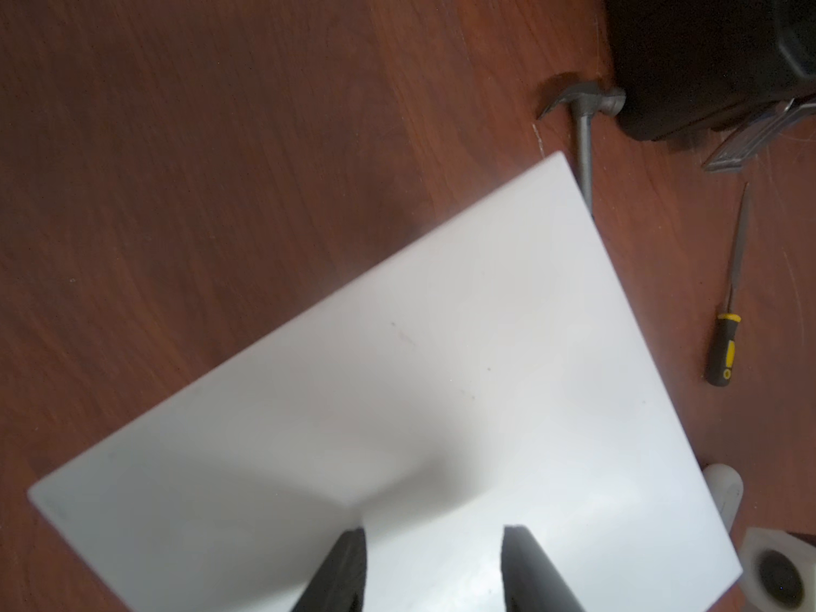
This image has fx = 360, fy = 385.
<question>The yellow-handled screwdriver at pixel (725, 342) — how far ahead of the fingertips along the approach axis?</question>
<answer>224 mm</answer>
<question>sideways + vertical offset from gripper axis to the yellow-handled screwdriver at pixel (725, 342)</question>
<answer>right: 258 mm, down: 70 mm</answer>
